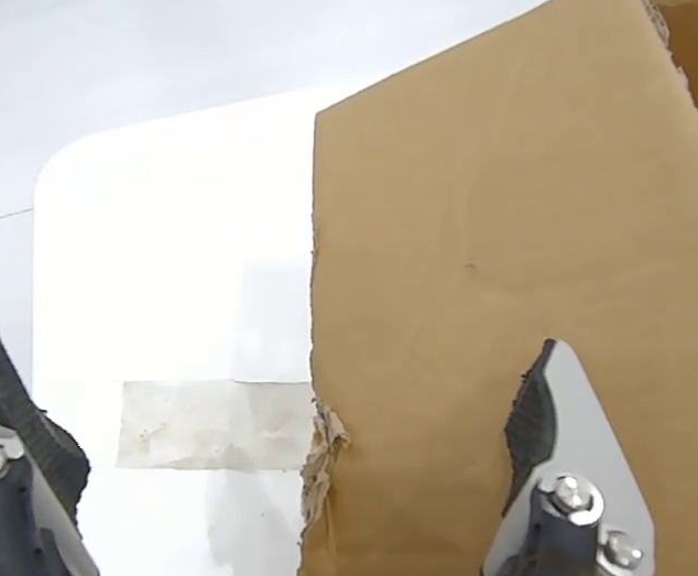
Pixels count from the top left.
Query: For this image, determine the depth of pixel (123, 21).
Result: ~1.535 m
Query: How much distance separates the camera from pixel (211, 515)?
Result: ~0.239 m
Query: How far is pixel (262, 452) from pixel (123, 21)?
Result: ~1.678 m
